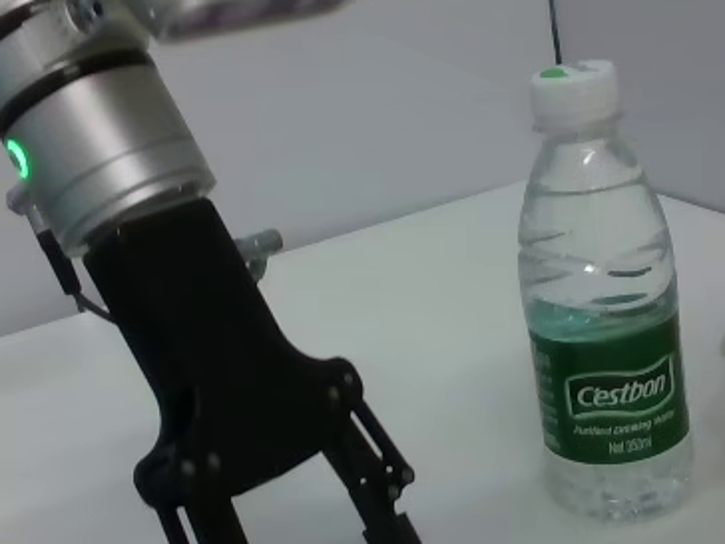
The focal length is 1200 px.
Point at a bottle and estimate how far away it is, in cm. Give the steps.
Position in the image: (596, 254)
Opposite edges: (571, 66), (628, 519)
Apparent size = √((628 - 571)² + (519 - 66)²) = 457 px
Real size ≈ 17.9 cm
Distance from the camera = focal length × real size / apparent size = 1200 × 17.9 / 457 = 47.0 cm
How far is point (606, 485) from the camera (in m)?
0.482
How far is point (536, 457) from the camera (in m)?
0.552
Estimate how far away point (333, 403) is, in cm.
40.8
